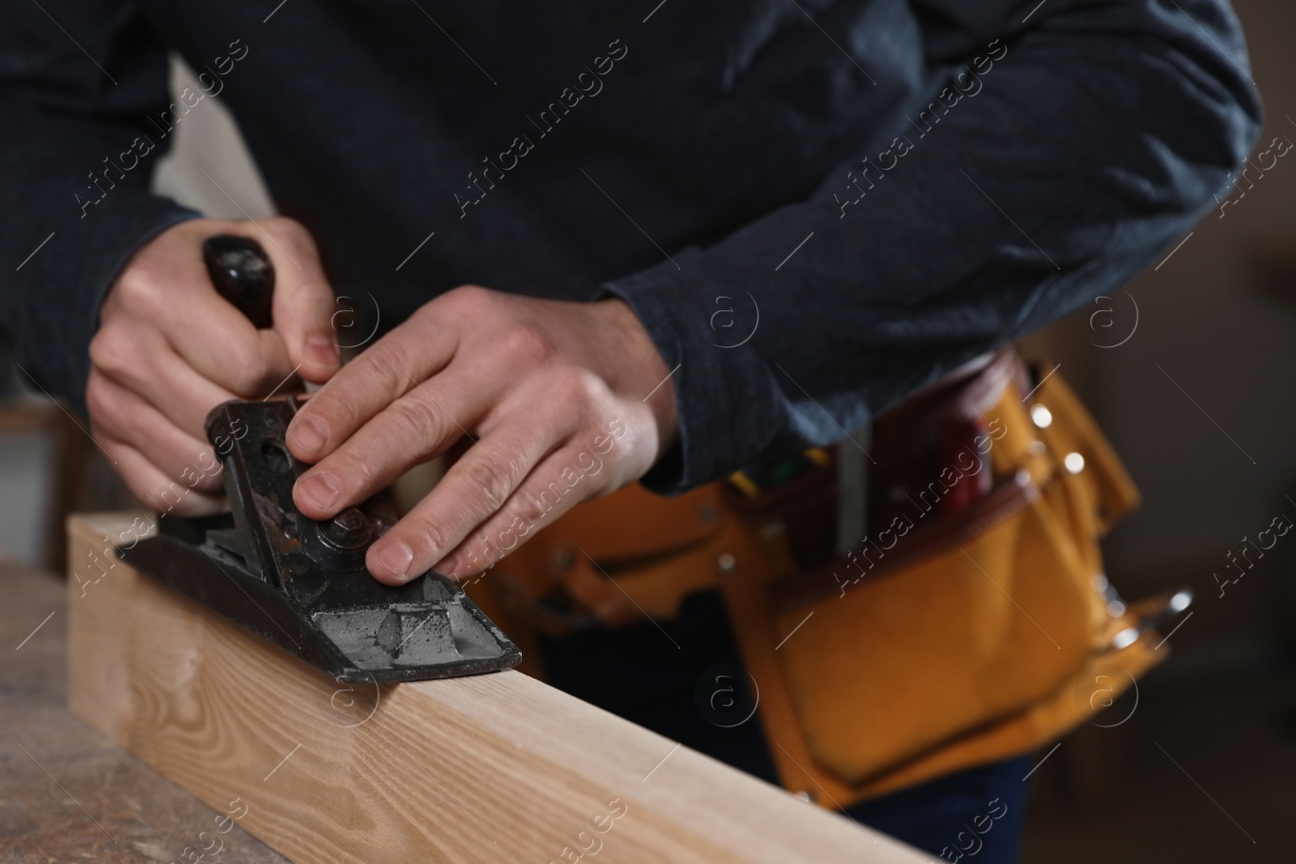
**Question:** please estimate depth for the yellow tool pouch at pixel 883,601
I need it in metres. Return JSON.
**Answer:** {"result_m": 1.170}

